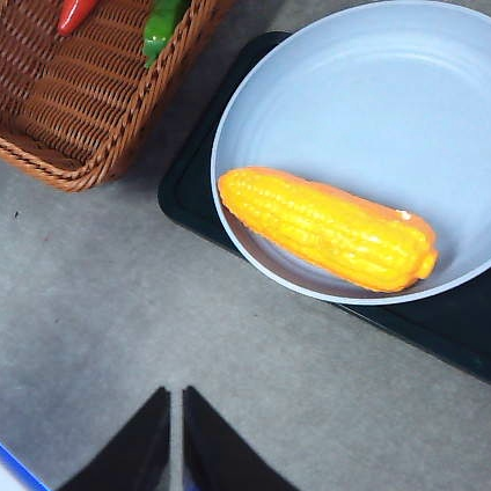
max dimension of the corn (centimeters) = 13.2
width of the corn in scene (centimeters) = 4.6
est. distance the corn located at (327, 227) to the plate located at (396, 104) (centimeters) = 11.4
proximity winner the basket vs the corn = corn
